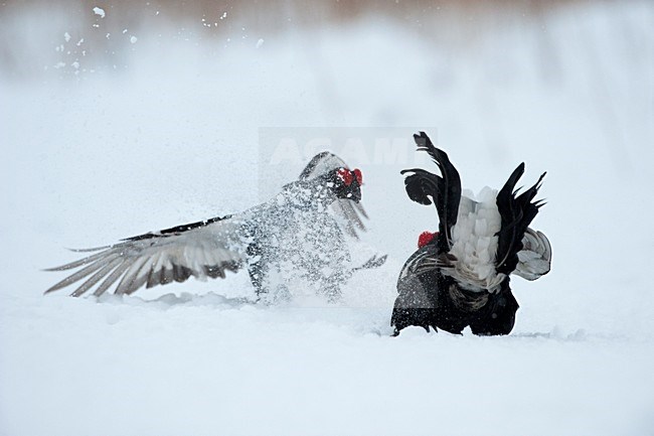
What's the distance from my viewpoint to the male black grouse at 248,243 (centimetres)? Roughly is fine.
The male black grouse at 248,243 sits 154 cm from the camera.
